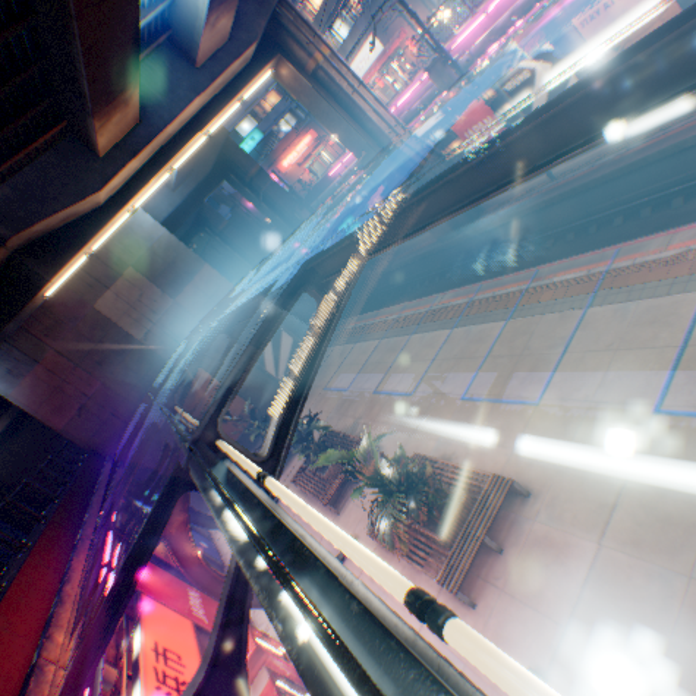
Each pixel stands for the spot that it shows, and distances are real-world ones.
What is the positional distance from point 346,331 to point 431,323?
987 cm

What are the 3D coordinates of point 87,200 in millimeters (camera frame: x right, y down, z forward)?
(-9429, -5371, 16760)

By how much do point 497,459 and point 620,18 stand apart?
14.5 m

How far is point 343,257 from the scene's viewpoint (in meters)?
5.69

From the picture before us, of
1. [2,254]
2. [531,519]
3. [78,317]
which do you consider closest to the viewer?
[531,519]

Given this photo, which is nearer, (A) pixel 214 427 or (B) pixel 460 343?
(A) pixel 214 427

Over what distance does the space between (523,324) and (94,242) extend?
16329 millimetres

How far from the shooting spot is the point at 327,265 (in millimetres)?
6169

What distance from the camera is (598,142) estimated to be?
259 centimetres

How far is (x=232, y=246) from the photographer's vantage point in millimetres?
47755

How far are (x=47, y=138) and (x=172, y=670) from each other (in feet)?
53.8

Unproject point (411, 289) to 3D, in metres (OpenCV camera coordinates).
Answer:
(3.93, -3.71, 29.27)

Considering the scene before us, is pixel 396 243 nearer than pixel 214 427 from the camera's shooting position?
Yes

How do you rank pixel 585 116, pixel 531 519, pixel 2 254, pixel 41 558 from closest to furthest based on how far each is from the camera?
pixel 585 116 < pixel 531 519 < pixel 41 558 < pixel 2 254

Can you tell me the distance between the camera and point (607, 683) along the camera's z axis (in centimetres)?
702

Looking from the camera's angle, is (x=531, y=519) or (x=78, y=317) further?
(x=78, y=317)

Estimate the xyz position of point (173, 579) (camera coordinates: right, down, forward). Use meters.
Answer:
(-5.27, 6.97, 14.32)

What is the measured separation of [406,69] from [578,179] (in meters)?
28.1

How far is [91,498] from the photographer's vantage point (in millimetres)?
16890

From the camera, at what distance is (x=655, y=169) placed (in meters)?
15.9

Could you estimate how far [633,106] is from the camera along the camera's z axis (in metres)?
2.41

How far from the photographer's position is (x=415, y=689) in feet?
4.14

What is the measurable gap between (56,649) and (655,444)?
35.7 feet
